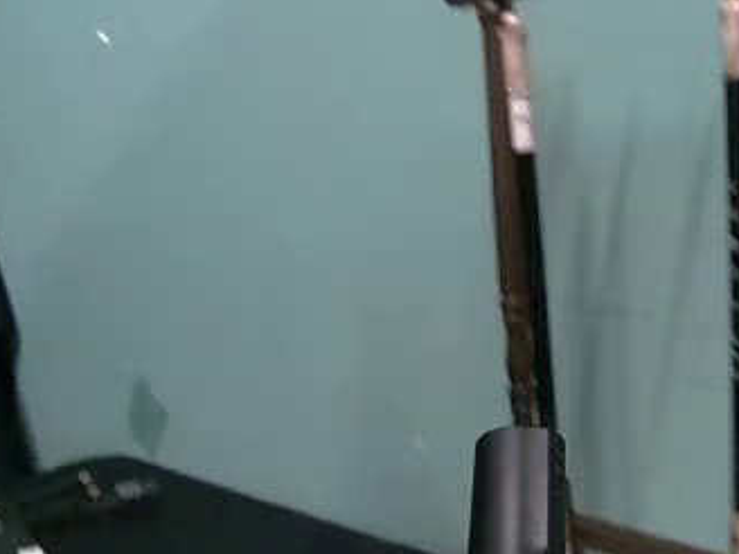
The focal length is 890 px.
> For the surface at (523, 318) and the surface at (384, 550), whose distance to the camera is larger?
the surface at (384, 550)
> Of the surface at (125, 16) and the surface at (613, 190), which sits deeper in the scene?
the surface at (125, 16)
> please estimate depth for the surface at (550, 476)
(in cm)
16.9 centimeters
